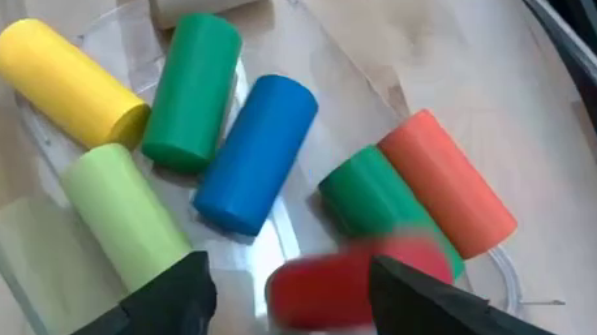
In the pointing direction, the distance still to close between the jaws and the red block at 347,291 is 22 mm.
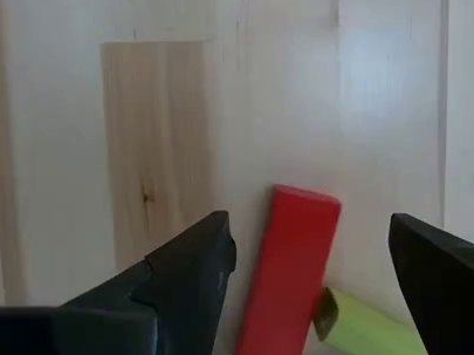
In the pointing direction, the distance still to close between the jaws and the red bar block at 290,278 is 20 mm.
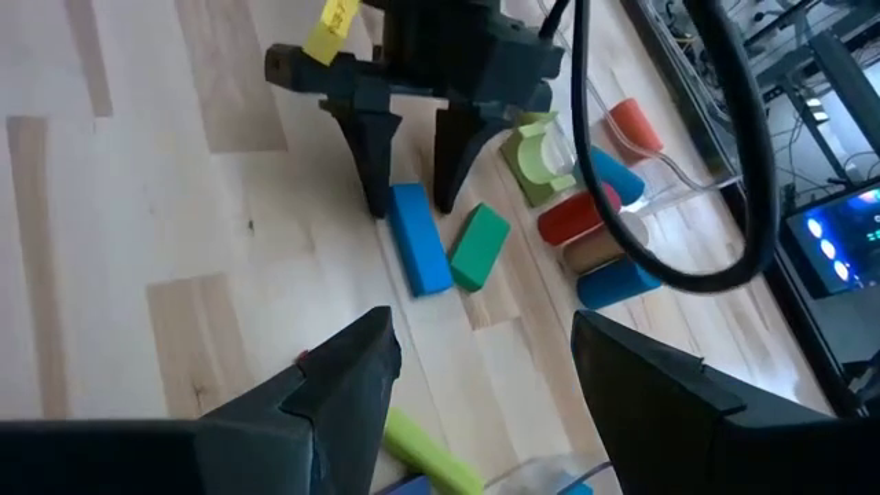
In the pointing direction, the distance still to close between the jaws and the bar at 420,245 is 175 mm.
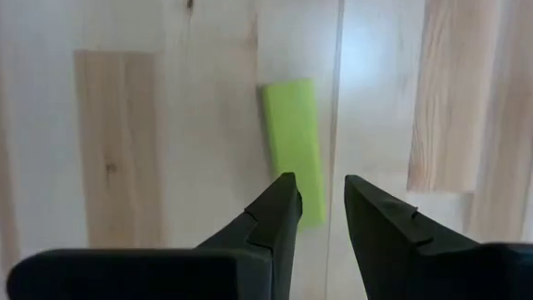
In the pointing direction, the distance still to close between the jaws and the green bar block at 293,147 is 43 mm.
